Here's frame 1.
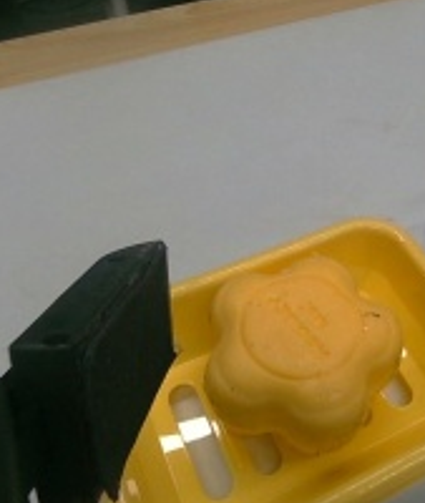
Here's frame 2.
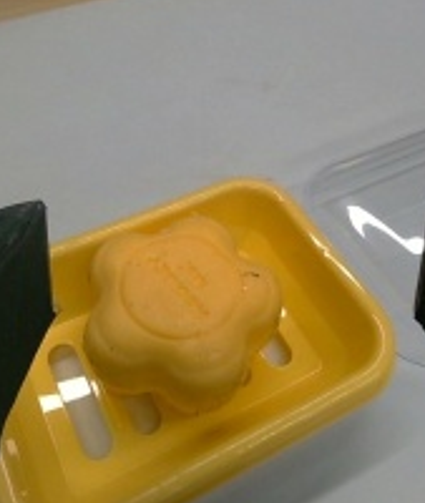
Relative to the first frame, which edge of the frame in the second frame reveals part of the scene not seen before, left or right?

right

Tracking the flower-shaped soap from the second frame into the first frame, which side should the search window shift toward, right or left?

right

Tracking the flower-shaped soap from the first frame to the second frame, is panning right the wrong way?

yes

